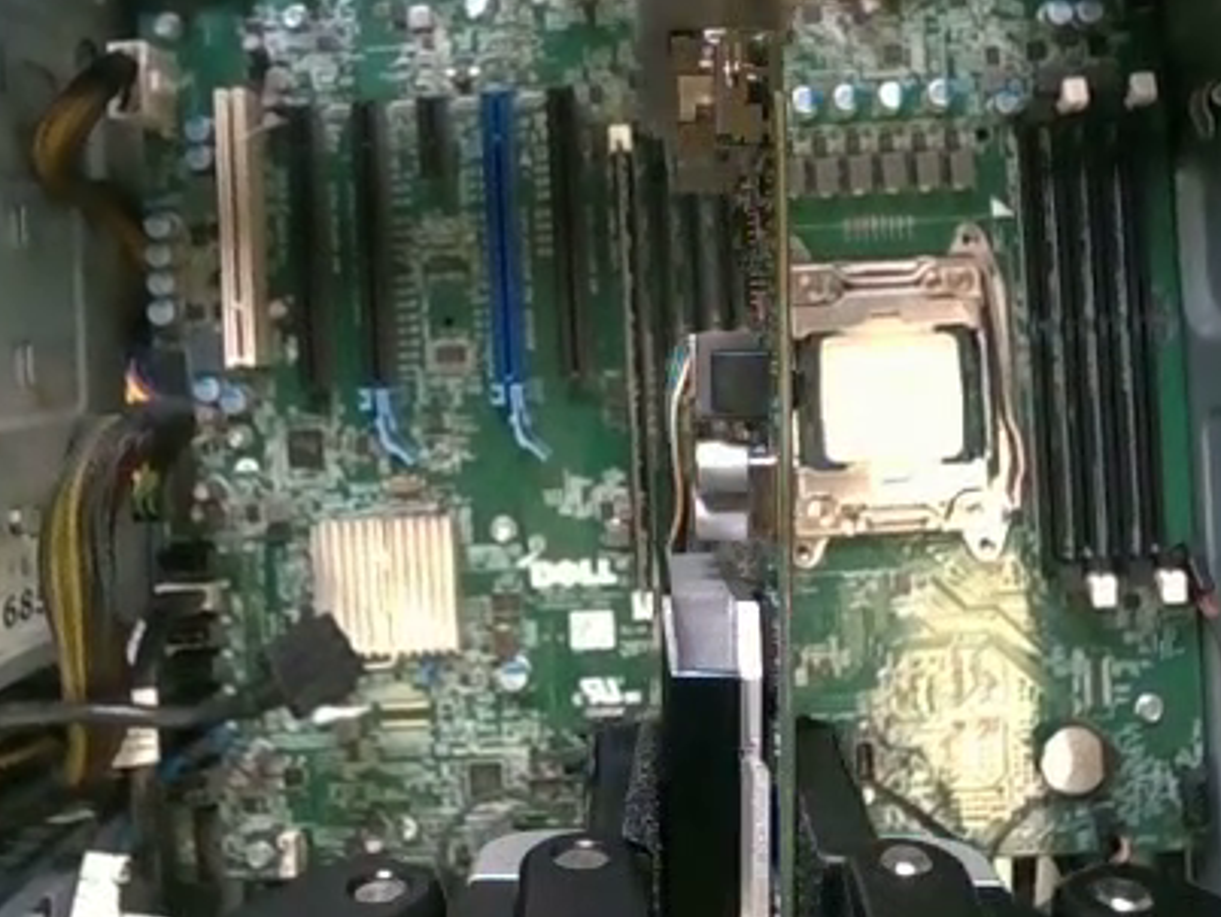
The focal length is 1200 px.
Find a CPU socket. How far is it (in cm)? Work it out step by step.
Position in the image: (909, 432)
Edge pixels: (900, 261), (909, 532)
Apparent size = √((909 − 900)² + (532 − 261)²) = 271 px
Actual size ≈ 8.2 cm
Depth = focal length × actual size / apparent size = 1200 × 8.2 / 271 = 36.3 cm
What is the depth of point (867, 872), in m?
0.105
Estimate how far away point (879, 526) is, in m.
0.365
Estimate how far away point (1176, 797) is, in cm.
36.1
